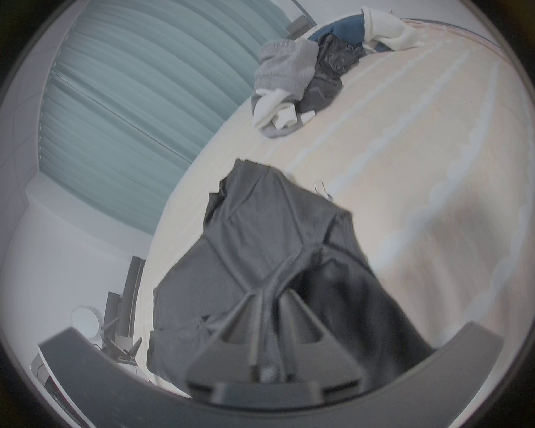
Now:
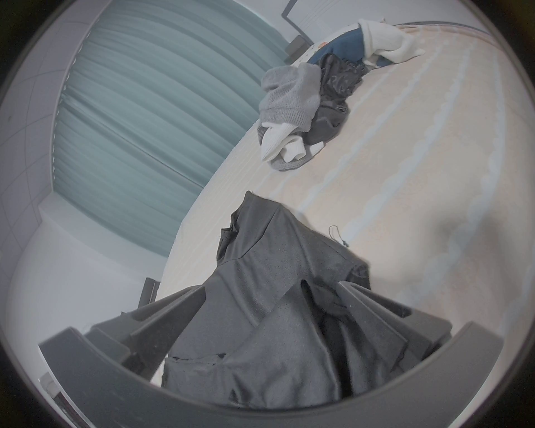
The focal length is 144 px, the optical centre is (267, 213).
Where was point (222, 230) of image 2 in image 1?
[210, 194]
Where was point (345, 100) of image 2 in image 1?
[340, 77]
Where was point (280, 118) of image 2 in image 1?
[274, 84]
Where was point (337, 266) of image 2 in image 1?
[320, 214]
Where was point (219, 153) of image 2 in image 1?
[210, 129]
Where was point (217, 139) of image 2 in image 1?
[208, 113]
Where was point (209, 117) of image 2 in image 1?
[202, 90]
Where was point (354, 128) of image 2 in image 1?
[346, 100]
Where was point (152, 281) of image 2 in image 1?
[138, 259]
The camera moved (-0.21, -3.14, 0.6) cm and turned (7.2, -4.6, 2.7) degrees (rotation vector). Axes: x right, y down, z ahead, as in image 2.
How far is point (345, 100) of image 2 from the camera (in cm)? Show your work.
In image 1: (340, 77)
Lens distortion: too large to triangulate
Depth by eye ≈ 23.2 cm
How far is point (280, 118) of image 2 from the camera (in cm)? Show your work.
In image 1: (274, 84)
Lens distortion: too large to triangulate
Depth by eye ≈ 19.5 cm
